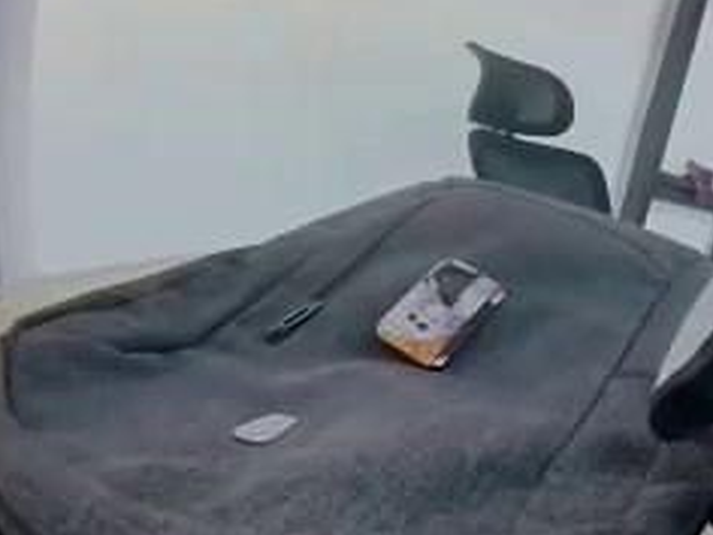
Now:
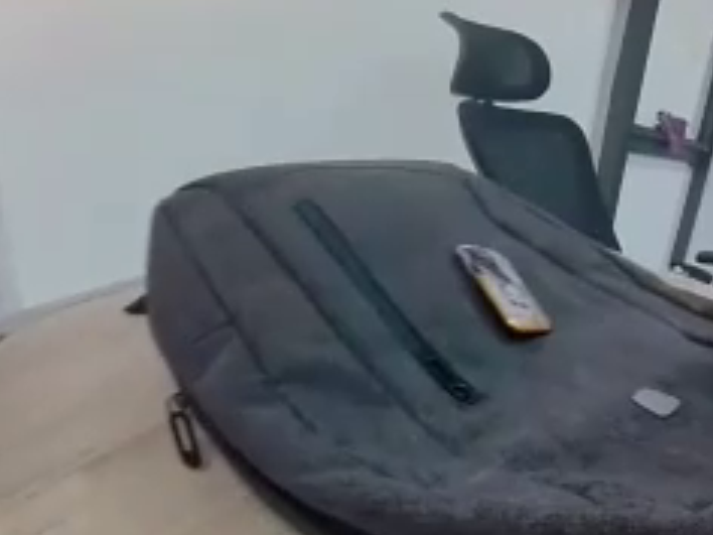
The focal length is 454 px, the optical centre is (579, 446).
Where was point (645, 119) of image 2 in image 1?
[672, 167]
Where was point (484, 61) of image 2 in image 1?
[505, 92]
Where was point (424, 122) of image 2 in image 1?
[446, 149]
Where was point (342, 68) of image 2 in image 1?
[369, 88]
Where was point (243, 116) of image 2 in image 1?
[268, 125]
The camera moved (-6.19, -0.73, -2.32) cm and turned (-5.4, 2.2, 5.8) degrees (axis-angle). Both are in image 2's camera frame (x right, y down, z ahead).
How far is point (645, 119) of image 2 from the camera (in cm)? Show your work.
Same point in image 1: (672, 167)
Lens distortion: too large to triangulate
Depth ≈ 145.0 cm
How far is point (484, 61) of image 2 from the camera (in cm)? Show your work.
Same point in image 1: (505, 92)
Lens distortion: too large to triangulate
Depth ≈ 69.4 cm
